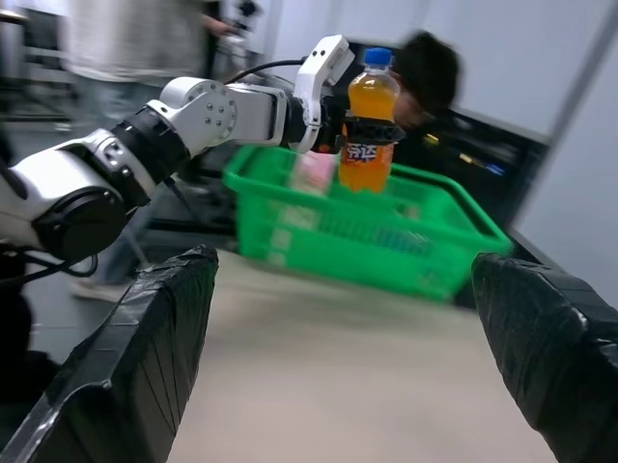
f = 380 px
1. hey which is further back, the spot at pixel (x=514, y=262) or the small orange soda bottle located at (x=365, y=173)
small orange soda bottle located at (x=365, y=173)
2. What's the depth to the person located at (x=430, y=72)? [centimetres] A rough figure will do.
87
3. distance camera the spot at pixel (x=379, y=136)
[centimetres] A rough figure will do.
44
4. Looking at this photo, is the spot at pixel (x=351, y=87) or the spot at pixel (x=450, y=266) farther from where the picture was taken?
spot at pixel (x=450, y=266)
